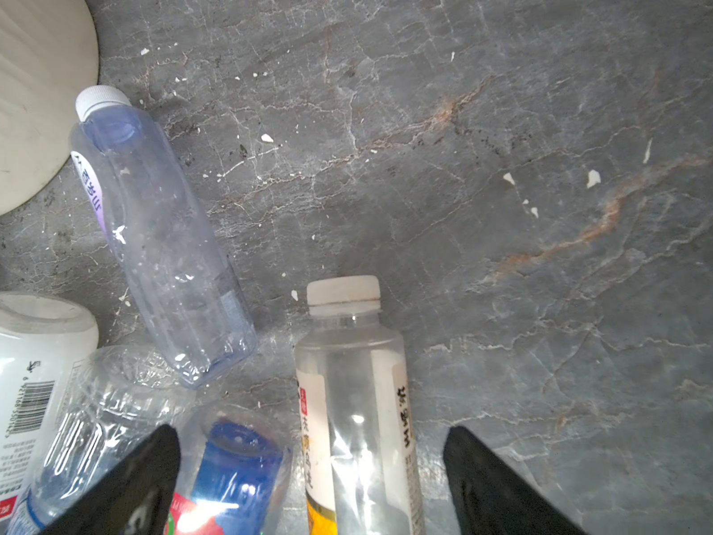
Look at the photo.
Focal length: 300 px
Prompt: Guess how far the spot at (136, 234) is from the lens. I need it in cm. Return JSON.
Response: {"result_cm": 14.6}

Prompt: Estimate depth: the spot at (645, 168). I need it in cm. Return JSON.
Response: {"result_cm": 20.6}

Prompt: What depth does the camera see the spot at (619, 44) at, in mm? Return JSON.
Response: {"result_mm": 213}

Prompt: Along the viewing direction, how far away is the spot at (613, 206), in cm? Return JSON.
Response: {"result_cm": 20.3}

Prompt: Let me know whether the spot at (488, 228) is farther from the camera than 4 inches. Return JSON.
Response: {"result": true}

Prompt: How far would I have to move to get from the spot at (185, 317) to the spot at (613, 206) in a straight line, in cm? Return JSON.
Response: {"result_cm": 25.4}

